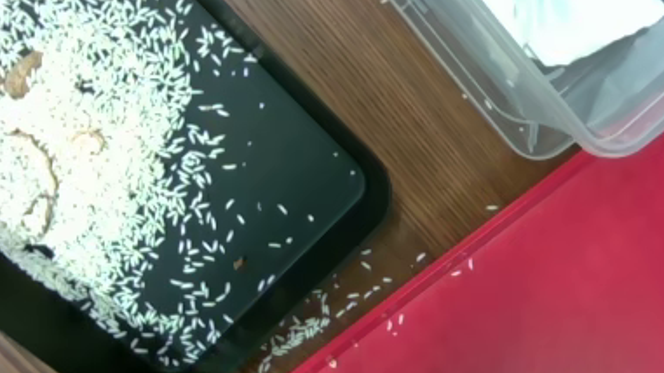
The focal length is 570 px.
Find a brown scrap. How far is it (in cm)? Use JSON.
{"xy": [28, 61], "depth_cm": 27.6}
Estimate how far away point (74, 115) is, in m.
0.287
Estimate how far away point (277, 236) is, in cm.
31.9
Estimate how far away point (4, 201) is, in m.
0.291
